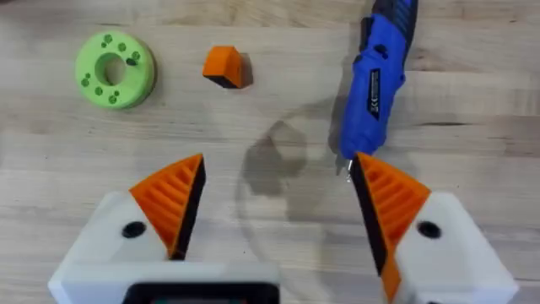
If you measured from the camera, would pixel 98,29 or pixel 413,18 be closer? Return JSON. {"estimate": "pixel 413,18"}
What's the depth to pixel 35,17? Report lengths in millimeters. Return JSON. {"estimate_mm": 377}
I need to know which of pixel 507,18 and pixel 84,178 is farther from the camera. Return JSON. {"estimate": "pixel 84,178"}
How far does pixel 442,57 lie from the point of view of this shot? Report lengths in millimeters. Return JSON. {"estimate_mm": 341}
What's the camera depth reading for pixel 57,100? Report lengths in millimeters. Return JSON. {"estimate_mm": 381}
